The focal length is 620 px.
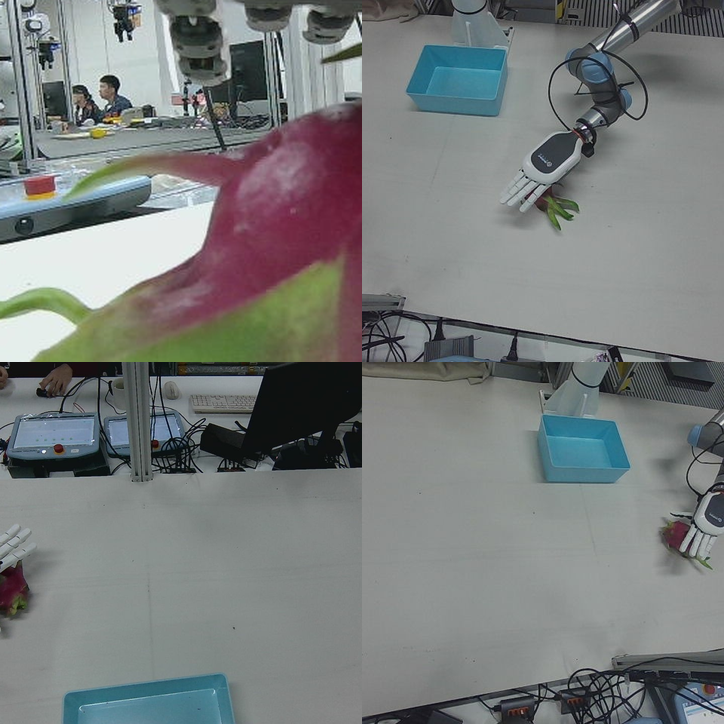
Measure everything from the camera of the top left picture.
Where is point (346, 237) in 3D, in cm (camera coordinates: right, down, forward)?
(3.4, 1.2, 12.6)

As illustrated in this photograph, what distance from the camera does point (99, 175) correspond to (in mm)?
184

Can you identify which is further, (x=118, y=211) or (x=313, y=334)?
(x=118, y=211)

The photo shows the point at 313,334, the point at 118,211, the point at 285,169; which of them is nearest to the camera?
the point at 313,334

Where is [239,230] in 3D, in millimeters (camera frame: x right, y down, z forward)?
(14, 12, 149)

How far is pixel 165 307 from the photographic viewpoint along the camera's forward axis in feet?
0.537

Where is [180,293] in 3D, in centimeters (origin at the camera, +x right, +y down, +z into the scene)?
(0.0, 2.9, 16.4)

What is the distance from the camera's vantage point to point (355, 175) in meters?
0.131

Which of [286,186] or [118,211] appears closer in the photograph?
[286,186]

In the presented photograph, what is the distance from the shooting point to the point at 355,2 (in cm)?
10.2

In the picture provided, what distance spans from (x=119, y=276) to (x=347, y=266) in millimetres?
278

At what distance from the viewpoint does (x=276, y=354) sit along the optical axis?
0.124 meters

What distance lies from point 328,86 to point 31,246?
1.115 ft

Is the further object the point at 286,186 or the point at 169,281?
the point at 169,281

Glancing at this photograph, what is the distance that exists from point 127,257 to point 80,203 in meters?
0.212

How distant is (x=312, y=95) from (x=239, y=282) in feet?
1.708

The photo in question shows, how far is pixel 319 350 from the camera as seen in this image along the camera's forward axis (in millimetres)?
124

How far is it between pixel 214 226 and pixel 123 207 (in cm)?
51.5

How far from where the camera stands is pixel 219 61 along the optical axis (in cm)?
16.5

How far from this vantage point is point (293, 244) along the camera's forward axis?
13.4 cm

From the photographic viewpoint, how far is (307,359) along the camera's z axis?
0.407ft

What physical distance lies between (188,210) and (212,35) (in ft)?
1.426

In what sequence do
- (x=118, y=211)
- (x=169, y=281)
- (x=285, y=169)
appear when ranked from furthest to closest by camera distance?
(x=118, y=211), (x=169, y=281), (x=285, y=169)
